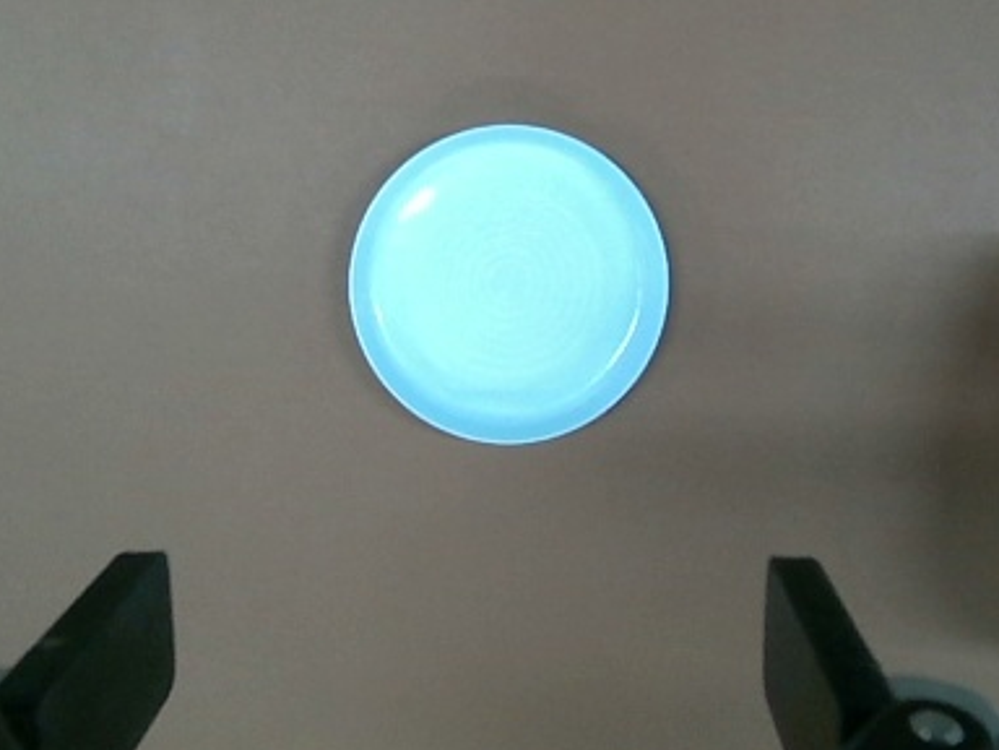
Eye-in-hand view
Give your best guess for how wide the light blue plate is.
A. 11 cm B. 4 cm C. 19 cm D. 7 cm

C.

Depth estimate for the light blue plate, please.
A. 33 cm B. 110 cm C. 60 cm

C.

